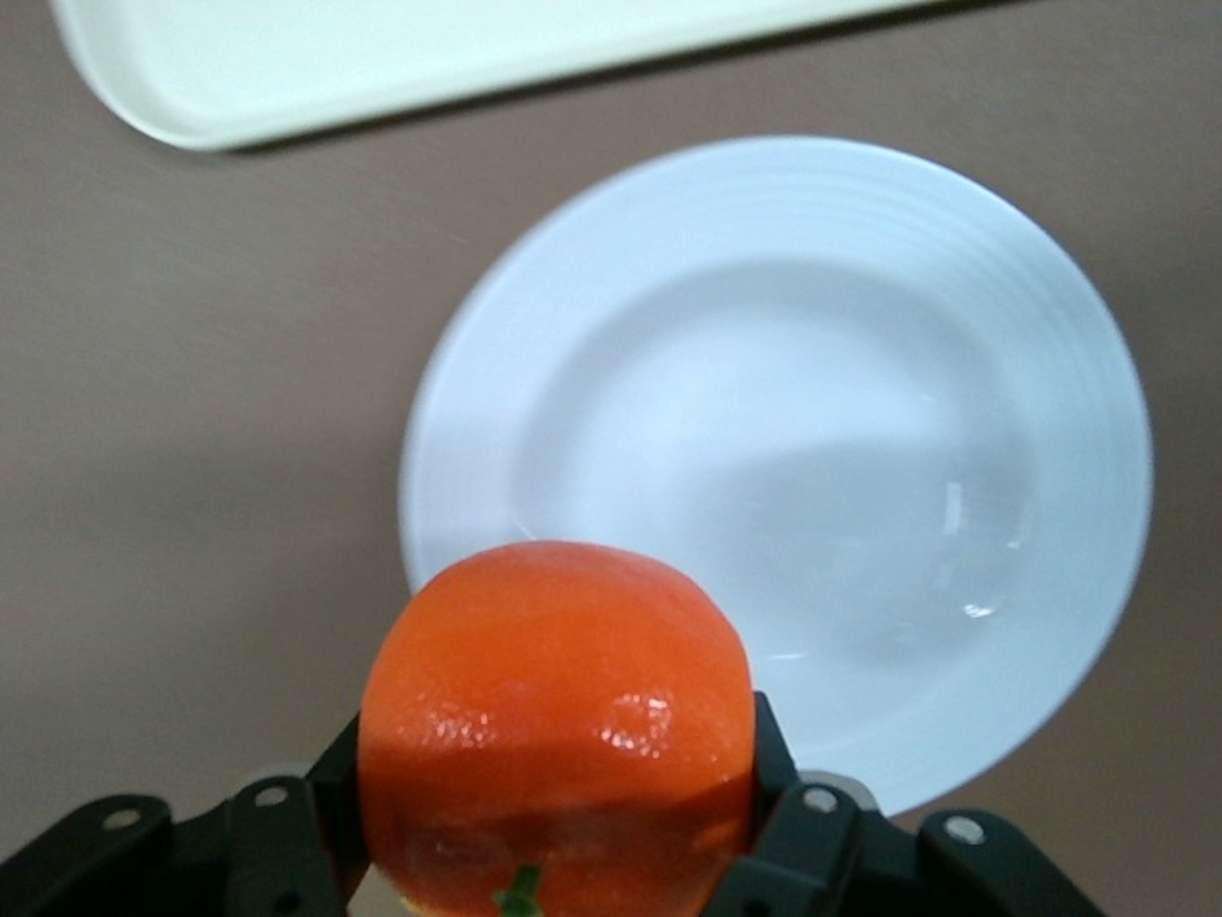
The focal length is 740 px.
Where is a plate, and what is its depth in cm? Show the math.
Location: (799, 371)
Endpoints: (480, 283), (1128, 591)
Size in the image = sqrt((1128 - 480)**2 + (591 - 283)**2) = 717 px
True size ~ 21.1 cm
Depth = focal length * true size / size in the image = 740 * 21.1 / 717 = 21.8 cm
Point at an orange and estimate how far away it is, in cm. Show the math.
Location: (558, 707)
Endpoints: (359, 729), (753, 729)
Size in the image = 753 - 359 = 394 px
True size ~ 6.7 cm
Depth = focal length * true size / size in the image = 740 * 6.7 / 394 = 12.6 cm
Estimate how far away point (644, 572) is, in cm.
14.1
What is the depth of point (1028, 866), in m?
0.096
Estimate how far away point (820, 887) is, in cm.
8.5
